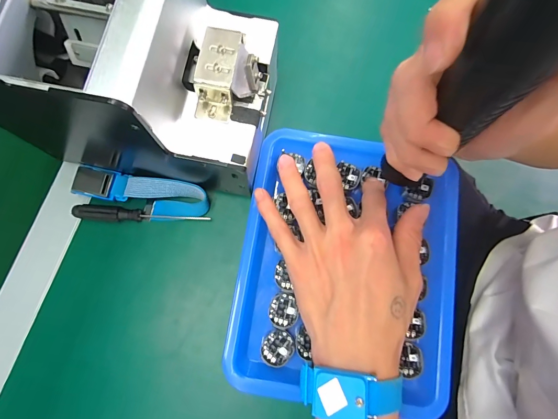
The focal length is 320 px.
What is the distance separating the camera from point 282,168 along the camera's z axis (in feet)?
0.828

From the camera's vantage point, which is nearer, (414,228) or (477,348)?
(414,228)

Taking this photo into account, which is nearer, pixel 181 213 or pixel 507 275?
pixel 181 213

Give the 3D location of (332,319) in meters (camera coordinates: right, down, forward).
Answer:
(0.035, 0.072, 0.207)

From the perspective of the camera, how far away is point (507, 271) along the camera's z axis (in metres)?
0.441

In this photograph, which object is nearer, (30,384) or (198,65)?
(198,65)

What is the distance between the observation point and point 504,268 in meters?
0.443

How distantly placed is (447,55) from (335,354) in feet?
0.564

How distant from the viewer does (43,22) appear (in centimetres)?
20.7

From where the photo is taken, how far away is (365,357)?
195mm

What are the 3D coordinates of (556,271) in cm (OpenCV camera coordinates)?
(27.8, 6.2, 31.7)

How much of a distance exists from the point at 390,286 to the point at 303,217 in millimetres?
75

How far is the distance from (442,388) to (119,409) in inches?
10.41

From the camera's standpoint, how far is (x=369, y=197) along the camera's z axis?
24.9cm

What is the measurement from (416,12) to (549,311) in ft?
1.099

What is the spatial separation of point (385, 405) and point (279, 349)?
0.303 ft

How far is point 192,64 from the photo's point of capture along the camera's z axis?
9.28 inches

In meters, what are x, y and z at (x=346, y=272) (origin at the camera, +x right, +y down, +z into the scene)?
(0.045, 0.042, 0.211)

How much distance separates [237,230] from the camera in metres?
0.294

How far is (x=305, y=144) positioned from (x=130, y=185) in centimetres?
15.8

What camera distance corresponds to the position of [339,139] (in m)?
0.283

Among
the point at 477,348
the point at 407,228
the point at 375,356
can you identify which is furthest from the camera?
the point at 477,348

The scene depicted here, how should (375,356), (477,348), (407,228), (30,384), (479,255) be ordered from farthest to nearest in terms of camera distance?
(479,255)
(477,348)
(30,384)
(407,228)
(375,356)
